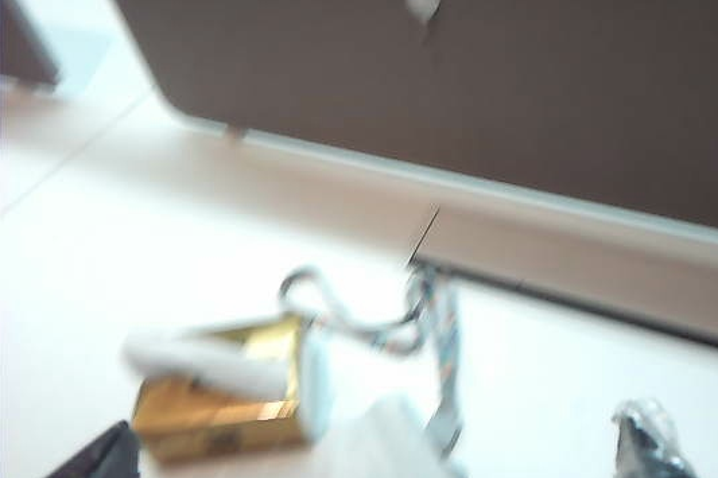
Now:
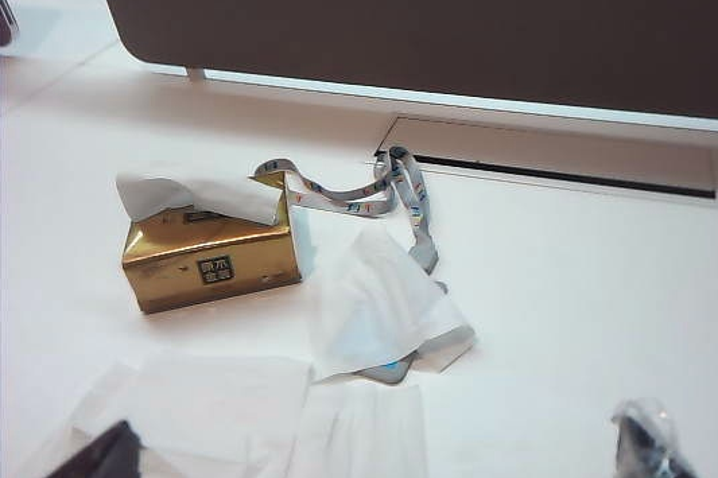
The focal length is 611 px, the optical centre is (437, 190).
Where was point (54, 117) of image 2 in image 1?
[95, 185]
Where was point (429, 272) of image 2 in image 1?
[448, 453]
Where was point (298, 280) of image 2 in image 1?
[310, 443]
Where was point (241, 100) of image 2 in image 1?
[279, 172]
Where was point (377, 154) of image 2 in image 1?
[412, 262]
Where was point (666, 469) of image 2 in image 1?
on the gripper
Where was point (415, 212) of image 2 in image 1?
[444, 353]
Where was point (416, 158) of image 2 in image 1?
[453, 273]
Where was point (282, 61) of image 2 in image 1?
[321, 134]
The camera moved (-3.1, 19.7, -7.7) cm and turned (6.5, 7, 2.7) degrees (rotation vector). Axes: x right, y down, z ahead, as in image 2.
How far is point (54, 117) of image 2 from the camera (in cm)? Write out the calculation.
In image 1: (95, 185)
Lens distortion: small
With the camera's turn undone = (95, 185) rotated by (-6.5, -7, -2.7) degrees = (-12, 277)
Disparity in y = 277 − 117 = 160 px
Pixels from centre = 277 − 190 = 87 px
Depth = (focal length × move down − pixels from centre × move ahead) ÷ disparity = (611 × 19.7 − 87 × (-7.7)) ÷ 160 = (12036.7 − (-669.9)) ÷ 160 = 12706.6 ÷ 160 = 79.4 cm
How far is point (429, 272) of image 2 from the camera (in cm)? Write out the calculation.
In image 1: (448, 453)
Lens distortion: small
With the camera's turn undone = (448, 453) rotated by (-6.5, -7, -2.7) degrees = (386, 542)
Disparity in y = 542 − 272 = 270 px
Pixels from centre = 542 − 190 = 352 px
Depth = (focal length × move down − pixels from centre × move ahead) ÷ disparity = (611 × 19.7 − 352 × (-7.7)) ÷ 270 = (12036.7 − (-2710.4)) ÷ 270 = 14747.1 ÷ 270 = 54.6 cm
